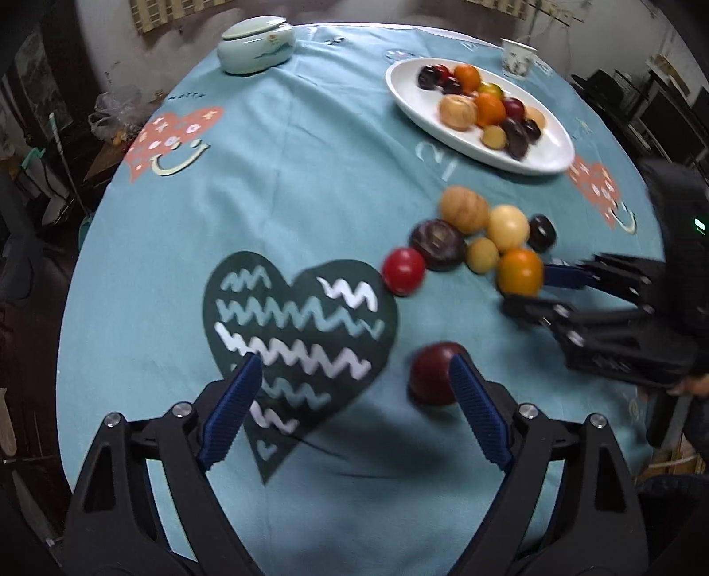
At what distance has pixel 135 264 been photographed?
0.610ft

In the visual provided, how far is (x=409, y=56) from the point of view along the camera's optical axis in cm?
35.6

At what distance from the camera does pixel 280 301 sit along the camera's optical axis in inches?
6.85

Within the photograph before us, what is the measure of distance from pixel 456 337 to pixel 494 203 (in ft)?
0.44

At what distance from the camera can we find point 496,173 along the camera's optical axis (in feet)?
0.75

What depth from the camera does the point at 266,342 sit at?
168 mm

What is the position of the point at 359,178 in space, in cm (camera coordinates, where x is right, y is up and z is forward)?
(0.4, 8.9, 22.7)

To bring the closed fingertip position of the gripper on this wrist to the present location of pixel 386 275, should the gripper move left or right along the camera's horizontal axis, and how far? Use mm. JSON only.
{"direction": "right", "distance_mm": 21}

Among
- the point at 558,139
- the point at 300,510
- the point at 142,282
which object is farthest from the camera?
the point at 558,139

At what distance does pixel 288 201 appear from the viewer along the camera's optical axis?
21.2cm

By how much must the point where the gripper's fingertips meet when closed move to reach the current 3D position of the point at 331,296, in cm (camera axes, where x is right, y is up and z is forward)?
(-1.4, 2.5, 4.3)

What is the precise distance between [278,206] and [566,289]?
26.4 centimetres

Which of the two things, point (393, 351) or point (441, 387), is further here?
point (393, 351)

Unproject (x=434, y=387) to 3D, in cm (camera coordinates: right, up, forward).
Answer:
(4.6, -6.1, 14.2)

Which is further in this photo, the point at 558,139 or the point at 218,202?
the point at 558,139

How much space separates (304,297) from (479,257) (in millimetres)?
125

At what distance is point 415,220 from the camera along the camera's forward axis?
212 mm

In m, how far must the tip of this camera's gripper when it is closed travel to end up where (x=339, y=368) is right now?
0.03

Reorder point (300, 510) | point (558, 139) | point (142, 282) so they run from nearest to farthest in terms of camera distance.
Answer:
point (300, 510) → point (142, 282) → point (558, 139)

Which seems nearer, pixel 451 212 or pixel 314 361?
pixel 314 361

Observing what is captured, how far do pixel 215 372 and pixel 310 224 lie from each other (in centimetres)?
12.9

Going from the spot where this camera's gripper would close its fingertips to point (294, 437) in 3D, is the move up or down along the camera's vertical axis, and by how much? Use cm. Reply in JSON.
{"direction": "down", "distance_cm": 6.3}

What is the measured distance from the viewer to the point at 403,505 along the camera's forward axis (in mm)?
127

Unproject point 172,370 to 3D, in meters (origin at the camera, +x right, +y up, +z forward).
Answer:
(-0.132, -0.065, 0.157)

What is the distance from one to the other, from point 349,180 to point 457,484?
24.9 centimetres

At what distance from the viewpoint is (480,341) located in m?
0.17

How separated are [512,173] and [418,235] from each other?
0.490ft
